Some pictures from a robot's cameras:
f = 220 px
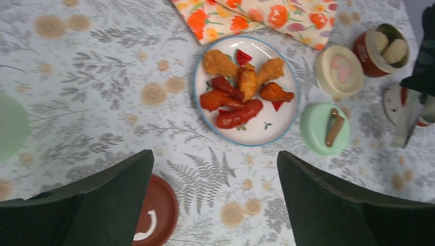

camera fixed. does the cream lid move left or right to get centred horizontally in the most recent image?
left
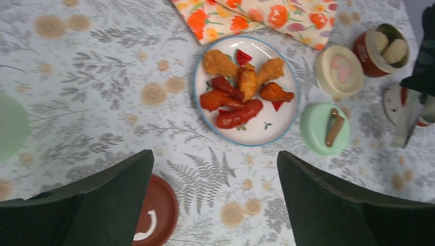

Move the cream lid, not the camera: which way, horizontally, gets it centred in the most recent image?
left
